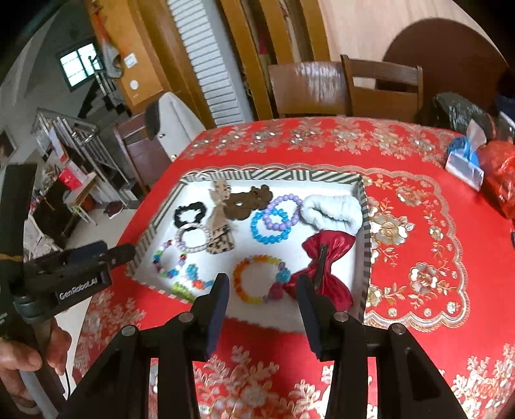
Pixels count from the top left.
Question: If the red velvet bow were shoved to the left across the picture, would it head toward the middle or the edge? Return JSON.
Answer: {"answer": "the middle"}

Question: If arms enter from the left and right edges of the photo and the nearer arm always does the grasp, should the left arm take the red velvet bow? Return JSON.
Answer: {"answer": "no"}

